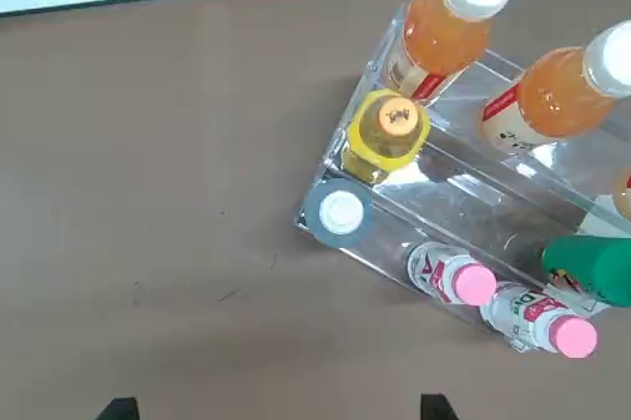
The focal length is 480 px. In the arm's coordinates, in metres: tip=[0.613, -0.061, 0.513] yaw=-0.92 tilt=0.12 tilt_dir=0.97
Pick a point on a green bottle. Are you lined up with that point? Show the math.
Green bottle: pixel (621, 272)
Going straight down, the gripper lands at: (320, 269)
Offset right in the picture ~ 0.271 m
Offset up in the picture ~ 0.015 m
Picture right, in the arm's axes = (cos(yaw), sin(yaw)) = (cos(-0.92), sin(-0.92)) = (0.606, -0.796)
Picture up, in the arm's axes = (-sin(yaw), cos(yaw)) = (0.796, 0.606)
Move = offset right * picture right + offset up * picture up = 0.271 * (0.606, -0.796) + 0.015 * (0.796, 0.606) = (0.176, -0.207) m
Target = tip + move = (0.613, -0.061) + (0.176, -0.207) = (0.789, -0.268) m
Distance to move = sqrt(0.176**2 + (-0.207)**2) = 0.272 m
Lined up (within 0.02 m)? 0.272 >= 0.02, so no
